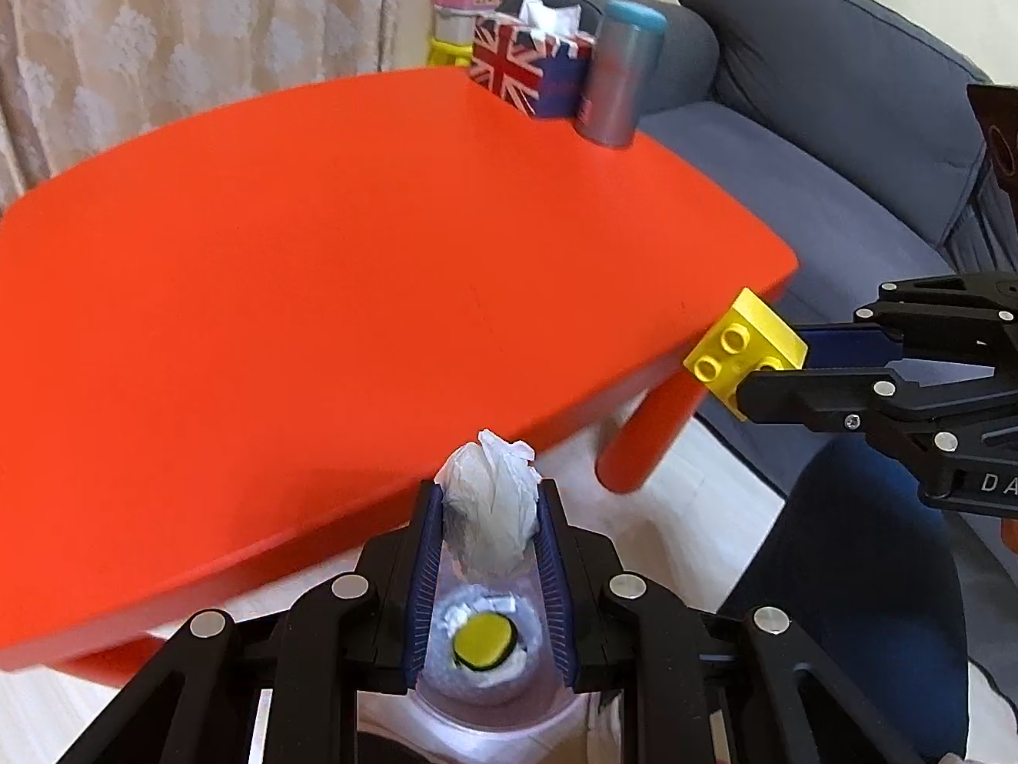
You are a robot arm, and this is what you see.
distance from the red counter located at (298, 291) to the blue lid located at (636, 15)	38.9 centimetres
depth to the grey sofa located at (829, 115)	67.6 centimetres
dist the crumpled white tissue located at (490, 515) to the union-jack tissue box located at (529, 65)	49.6 centimetres
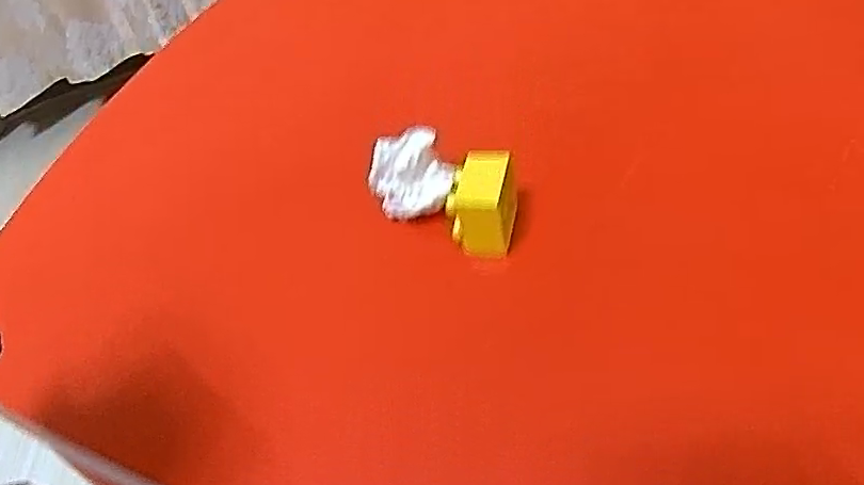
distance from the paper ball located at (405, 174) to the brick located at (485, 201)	4.6 centimetres
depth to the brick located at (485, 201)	26.6 centimetres
